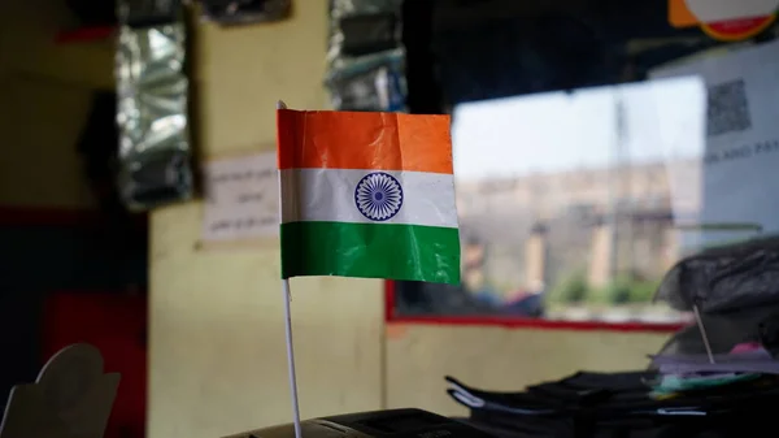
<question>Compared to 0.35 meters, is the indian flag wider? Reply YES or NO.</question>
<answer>NO.</answer>
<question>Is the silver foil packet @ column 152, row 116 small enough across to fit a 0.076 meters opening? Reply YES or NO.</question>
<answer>NO.</answer>
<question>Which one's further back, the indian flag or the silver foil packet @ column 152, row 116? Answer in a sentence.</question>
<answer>The silver foil packet is further away.</answer>
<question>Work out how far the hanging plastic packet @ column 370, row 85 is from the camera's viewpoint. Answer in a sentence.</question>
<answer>The depth is 1.56 meters.</answer>
